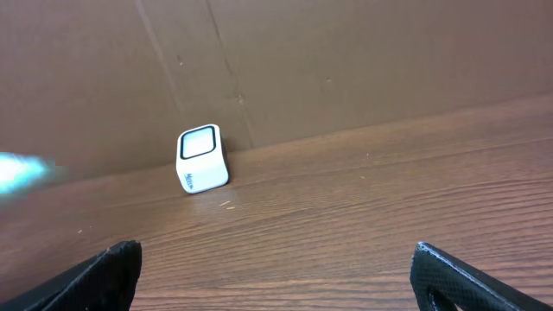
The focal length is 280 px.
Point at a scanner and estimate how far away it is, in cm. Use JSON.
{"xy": [200, 159], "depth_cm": 51.8}
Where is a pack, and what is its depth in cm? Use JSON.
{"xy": [18, 171], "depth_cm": 80.1}
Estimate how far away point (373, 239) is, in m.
0.328
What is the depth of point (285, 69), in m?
0.573
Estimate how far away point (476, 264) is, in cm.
26.7
